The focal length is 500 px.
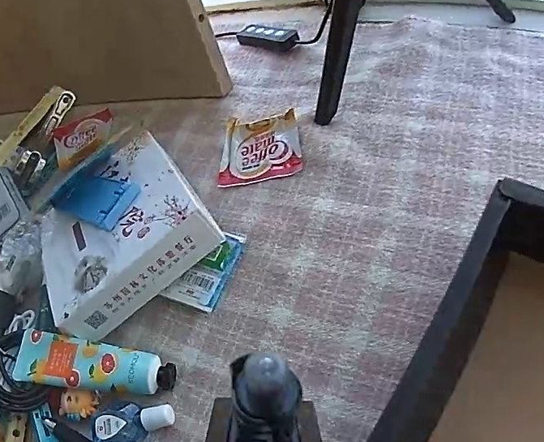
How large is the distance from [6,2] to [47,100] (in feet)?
0.42

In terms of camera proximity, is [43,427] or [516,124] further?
[516,124]

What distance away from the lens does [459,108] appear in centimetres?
33.0

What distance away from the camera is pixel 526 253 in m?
0.25

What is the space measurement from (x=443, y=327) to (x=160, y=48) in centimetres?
32.8

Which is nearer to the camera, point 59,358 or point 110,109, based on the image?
point 59,358

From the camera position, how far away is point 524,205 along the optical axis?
224 millimetres

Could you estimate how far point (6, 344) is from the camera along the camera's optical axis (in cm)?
30.2

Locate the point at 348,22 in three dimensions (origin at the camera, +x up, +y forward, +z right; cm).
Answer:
(13.3, 31.2, 5.0)

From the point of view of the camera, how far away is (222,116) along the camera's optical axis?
408 mm

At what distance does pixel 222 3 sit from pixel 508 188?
38.2cm

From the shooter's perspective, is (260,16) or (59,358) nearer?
(59,358)

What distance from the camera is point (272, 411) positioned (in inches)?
4.13

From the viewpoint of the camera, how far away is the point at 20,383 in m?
0.29

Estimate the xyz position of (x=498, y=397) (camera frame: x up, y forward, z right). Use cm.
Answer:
(-8.4, 21.8, 11.3)

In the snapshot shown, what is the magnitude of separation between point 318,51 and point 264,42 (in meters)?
0.05

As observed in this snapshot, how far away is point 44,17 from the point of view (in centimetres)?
43.0
